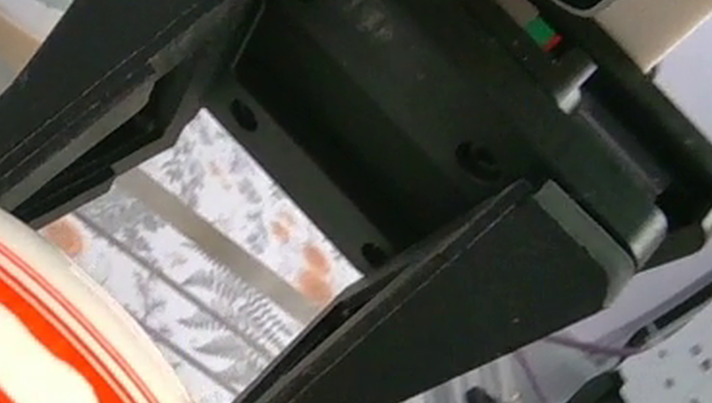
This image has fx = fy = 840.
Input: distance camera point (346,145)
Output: 14.8 centimetres.
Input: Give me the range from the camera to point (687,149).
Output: 13.7 centimetres.
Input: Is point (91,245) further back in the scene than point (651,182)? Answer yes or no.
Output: Yes.
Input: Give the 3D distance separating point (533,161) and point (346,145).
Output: 3.4 centimetres.
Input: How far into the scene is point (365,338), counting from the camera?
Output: 12.2 centimetres.
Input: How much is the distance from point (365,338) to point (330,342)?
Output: 0.5 centimetres.
